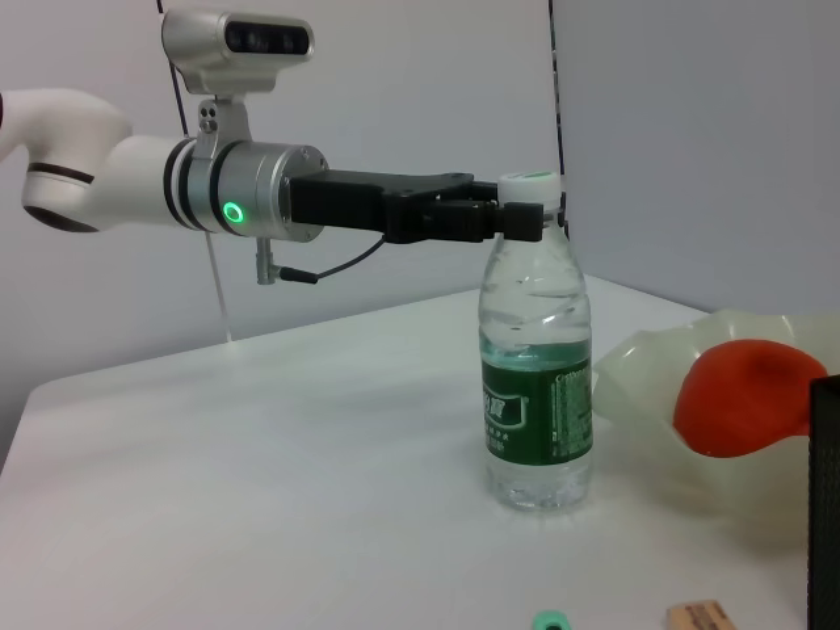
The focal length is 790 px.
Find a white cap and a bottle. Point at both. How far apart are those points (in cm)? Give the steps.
White cap: at (541, 187), depth ~ 39.3 cm
Bottle: at (534, 324), depth ~ 40.6 cm
Gap in the image plane ~ 6.8 cm
Depth gap = 40.6 - 39.3 = 1.3 cm
Distance = sqrt(gap in the image plane**2 + depth gap**2) = sqrt(6.8**2 + 1.3**2) = 6.9 cm
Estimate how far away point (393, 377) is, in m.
0.669
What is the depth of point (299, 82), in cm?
81.3
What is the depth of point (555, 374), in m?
0.412
